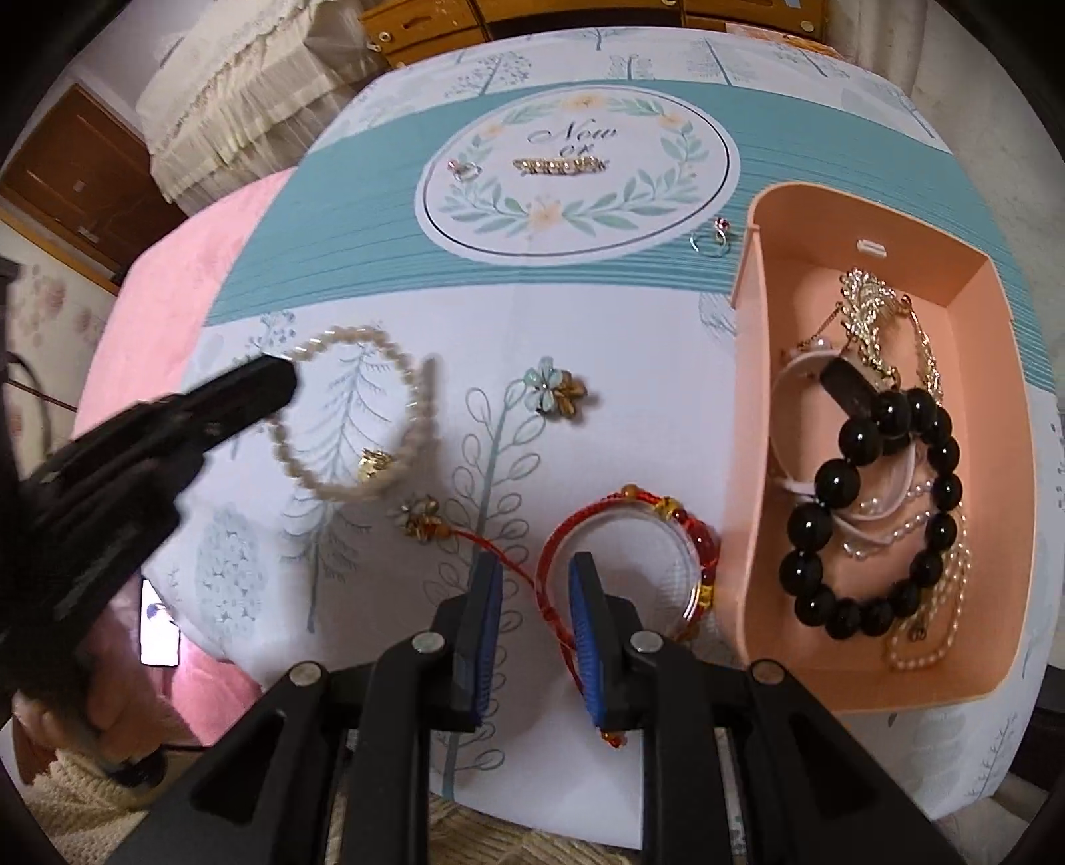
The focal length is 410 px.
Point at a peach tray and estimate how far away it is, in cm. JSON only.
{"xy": [804, 238], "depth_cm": 12.5}
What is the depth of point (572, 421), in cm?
15.6
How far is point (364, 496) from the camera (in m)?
0.17
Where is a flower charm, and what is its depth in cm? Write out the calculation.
Location: (552, 388)
Edges: (536, 411), (568, 370)
Span in the image = √((568 − 536)² + (411 − 370)²) = 52 px
Real span ≈ 2.0 cm
Depth = focal length × real span ÷ span in the image = 410 × 2.0 ÷ 52 = 15.8 cm
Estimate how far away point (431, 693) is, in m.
0.07
